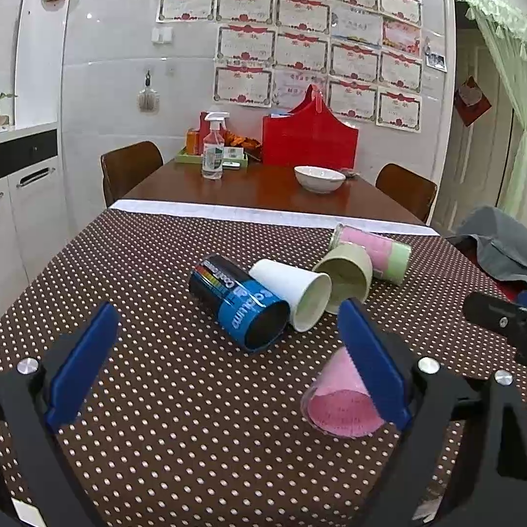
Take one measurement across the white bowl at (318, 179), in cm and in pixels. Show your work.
True span ≈ 15.0 cm
Opposite edges: (295, 176), (342, 184)
Span in pixels = sqrt((342 - 295)^2 + (184 - 176)^2) = 48 px
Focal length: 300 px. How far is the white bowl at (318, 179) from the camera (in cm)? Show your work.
Depth = focal length * true span / span in pixels = 300 * 15.0 / 48 = 93.8 cm
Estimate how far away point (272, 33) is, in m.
1.221
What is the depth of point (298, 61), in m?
1.267
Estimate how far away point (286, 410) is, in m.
0.233
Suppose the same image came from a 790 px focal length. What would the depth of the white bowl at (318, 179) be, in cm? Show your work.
Depth = focal length * true span / span in pixels = 790 * 15.0 / 48 = 246.9 cm
